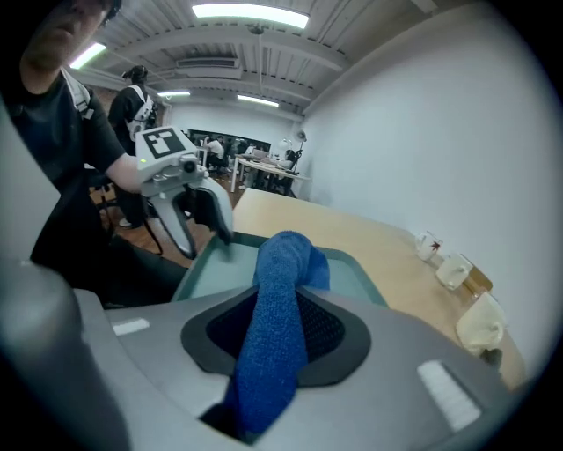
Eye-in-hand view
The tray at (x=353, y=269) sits 0.7 feet from the camera.
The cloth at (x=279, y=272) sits 0.3 feet from the camera.
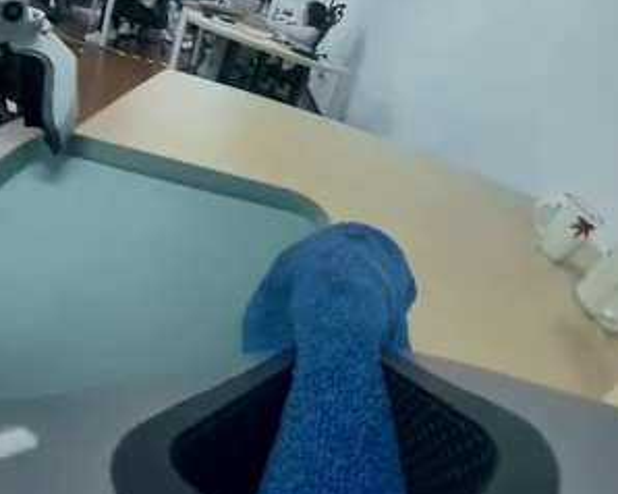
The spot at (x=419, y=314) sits 0.7 feet from the camera.
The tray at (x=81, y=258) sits 0.5 feet from the camera.
